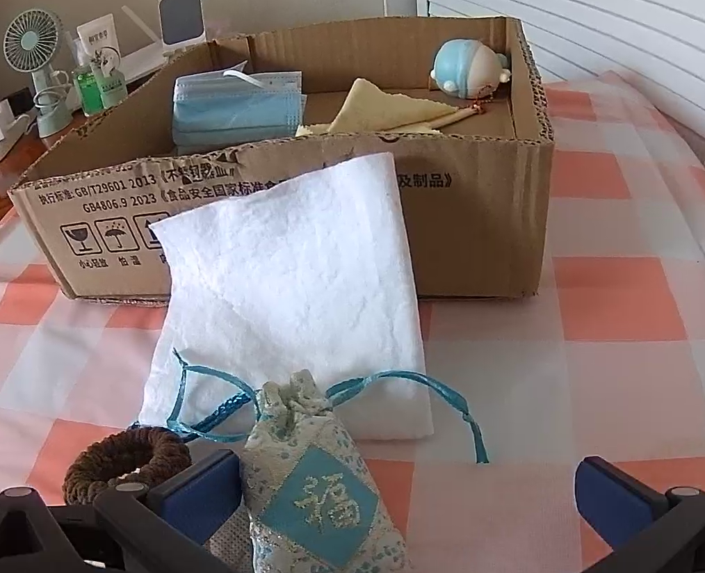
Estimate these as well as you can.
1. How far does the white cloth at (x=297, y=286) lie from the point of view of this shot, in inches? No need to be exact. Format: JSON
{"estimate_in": 8}
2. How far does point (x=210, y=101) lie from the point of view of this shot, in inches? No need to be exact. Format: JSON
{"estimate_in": 12}
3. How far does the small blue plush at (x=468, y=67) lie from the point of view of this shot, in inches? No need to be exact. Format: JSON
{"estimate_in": 13}
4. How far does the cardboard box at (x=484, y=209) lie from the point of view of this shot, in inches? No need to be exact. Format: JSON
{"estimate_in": 7}
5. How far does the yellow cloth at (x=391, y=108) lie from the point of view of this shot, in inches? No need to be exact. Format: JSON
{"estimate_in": 12}
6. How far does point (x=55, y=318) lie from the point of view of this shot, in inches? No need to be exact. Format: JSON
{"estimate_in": 10}
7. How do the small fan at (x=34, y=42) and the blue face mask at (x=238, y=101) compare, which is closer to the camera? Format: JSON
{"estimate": "blue face mask"}
